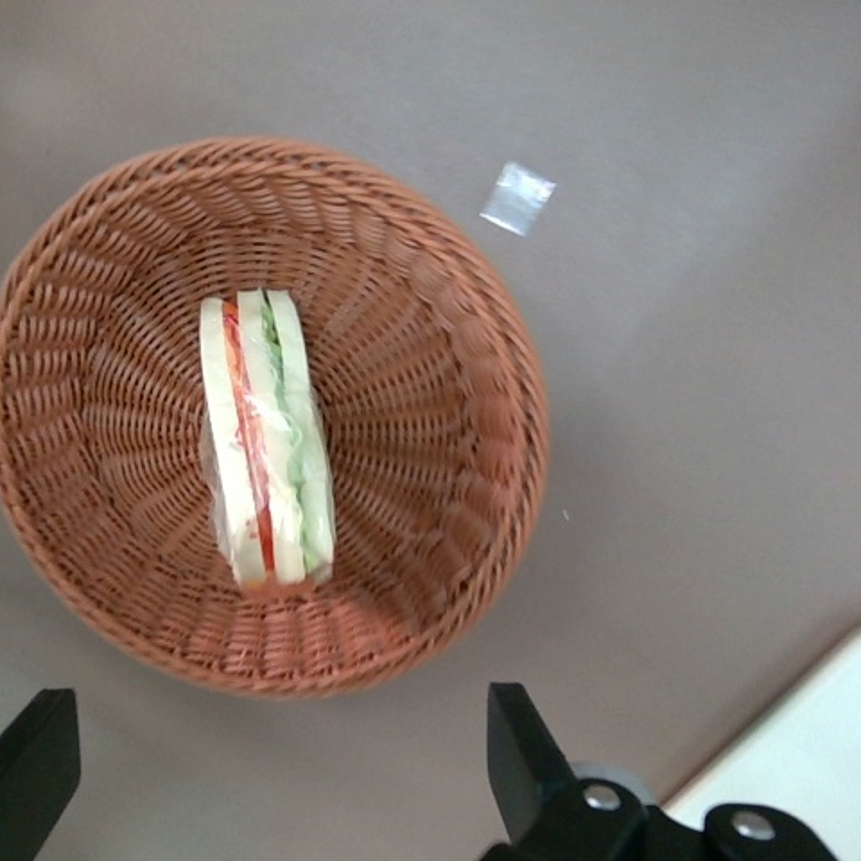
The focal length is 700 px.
What's the sideways correction so the jaws line up with the basket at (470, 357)? Round it. Tell me briefly.

Best guess: 9 cm right.

Where's the sandwich relative to the claw, left or right? Answer in a sentence.

That's left.

For this image, determine the depth of the basket. Round it. Tell me briefly.

Maybe 36 cm.

How much does the wrist need to advance for the fingertips to be even with the sandwich? Round it. Tell me briefly.

Around 16 cm to go.

